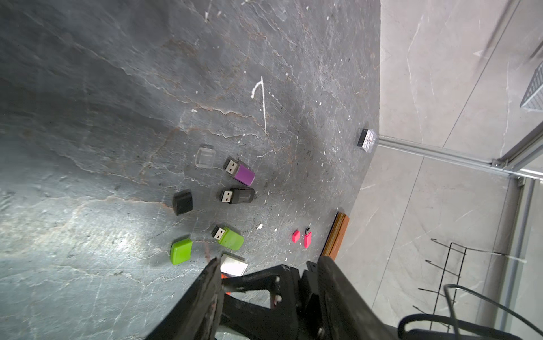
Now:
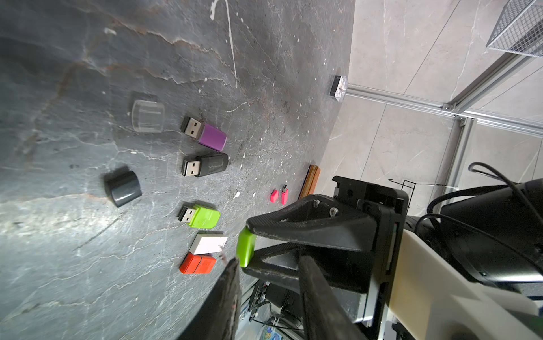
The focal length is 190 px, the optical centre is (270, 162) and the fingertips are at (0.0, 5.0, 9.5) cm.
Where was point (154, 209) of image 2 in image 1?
[197, 223]
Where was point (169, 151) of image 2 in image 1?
[213, 181]
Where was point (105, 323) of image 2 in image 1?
[150, 307]
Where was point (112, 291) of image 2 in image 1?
[159, 281]
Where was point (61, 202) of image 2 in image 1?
[149, 205]
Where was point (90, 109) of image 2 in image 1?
[176, 152]
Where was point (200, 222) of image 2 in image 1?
[227, 242]
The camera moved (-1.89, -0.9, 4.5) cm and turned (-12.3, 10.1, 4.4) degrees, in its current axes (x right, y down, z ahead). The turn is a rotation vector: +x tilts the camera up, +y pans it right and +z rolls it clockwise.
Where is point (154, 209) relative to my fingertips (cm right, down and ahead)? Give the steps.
Same point in image 1: (197, 223)
Lens distortion: small, but non-square pixels can throw off triangulation
Depth by eye ≈ 14.1 cm
Right of the camera ≈ -8.6 cm
Down from the camera ≈ 3.2 cm
From the fingertips = (right, down, depth) - fingertips = (-8.6, 3.2, 14.1) - (0.0, 5.0, 9.5) = (-8.6, -1.8, 4.6) cm
Between the fingers? no
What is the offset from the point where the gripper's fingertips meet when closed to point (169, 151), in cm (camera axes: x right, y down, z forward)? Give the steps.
Same point in image 1: (213, 181)
Lens distortion: small
Corrected for the turn = (213, 181) rotated by (12.3, -10.1, -4.4) degrees = (174, 146)
Parallax in x = 174 - 169 = 5 px, too small to triangulate
Depth by eye ≈ 13.7 cm
Right of the camera = (x - centre x) * depth / focal length = (169 - 270) * 13.7 / 190 = -7.3 cm
Down from the camera = (y - centre y) * depth / focal length = (151 - 162) * 13.7 / 190 = -0.8 cm
From the fingertips = (right, down, depth) - fingertips = (-7.3, -0.8, 13.7) - (0.0, 5.0, 9.5) = (-7.3, -5.8, 4.2) cm
Between the fingers? no
